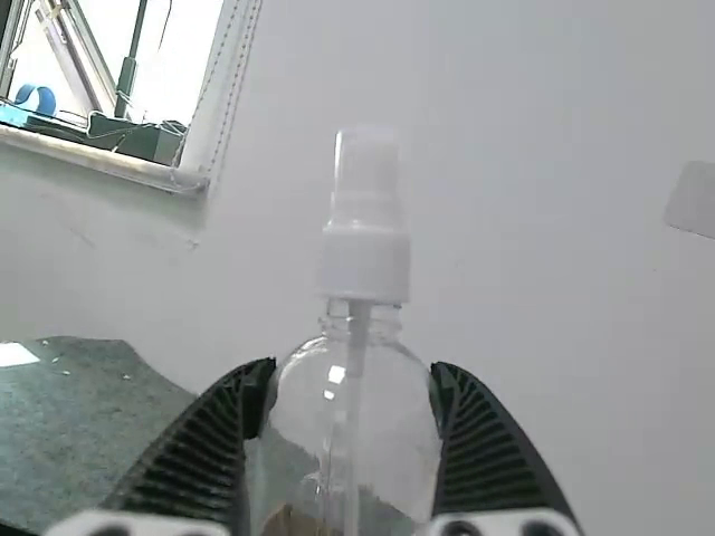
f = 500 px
the thin dip tube at pixel (358, 369) range from camera: 12cm
pixel (581, 189) or pixel (216, 89) farther away: pixel (216, 89)
distance camera to pixel (579, 213): 47cm
depth order pixel (458, 93) vs pixel (19, 26) - farther: pixel (19, 26)
pixel (458, 342) depth beyond pixel (664, 174): 7cm
straight-line distance pixel (579, 213) to the thin dip tube at pixel (358, 369): 41cm
straight-line distance pixel (664, 174) to pixel (216, 89): 55cm
